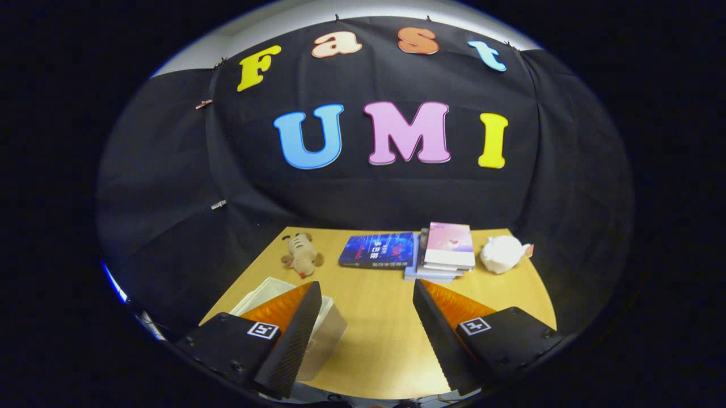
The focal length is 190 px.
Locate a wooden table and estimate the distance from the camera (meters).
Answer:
(380, 334), 0.388 meters

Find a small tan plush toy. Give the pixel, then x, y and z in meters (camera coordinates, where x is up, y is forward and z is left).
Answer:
(302,255), at (-0.191, 0.659, 0.246)

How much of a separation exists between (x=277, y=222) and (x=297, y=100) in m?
0.804

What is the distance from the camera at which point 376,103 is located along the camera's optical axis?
658 millimetres

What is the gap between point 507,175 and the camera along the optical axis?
73.2 cm

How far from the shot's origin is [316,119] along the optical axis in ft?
2.370

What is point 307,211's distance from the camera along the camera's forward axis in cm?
98.1

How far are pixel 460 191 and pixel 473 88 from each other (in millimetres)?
587

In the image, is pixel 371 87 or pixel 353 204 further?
pixel 353 204

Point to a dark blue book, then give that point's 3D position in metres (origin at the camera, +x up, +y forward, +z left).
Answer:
(377, 250), at (-0.164, 0.671, -0.036)

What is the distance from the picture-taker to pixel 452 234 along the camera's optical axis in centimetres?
64.5

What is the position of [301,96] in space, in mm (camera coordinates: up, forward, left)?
(610, 665, 306)

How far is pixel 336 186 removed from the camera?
884mm

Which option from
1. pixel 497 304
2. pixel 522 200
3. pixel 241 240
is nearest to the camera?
pixel 497 304

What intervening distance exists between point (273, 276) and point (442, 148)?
93.8 centimetres

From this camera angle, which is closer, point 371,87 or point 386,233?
point 371,87

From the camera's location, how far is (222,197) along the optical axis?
90.0 centimetres

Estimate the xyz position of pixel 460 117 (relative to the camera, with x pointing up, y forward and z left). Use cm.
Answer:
(47.0, 63.5, -40.4)

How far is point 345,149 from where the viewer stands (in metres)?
0.784

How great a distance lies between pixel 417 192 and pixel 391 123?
14.90 inches
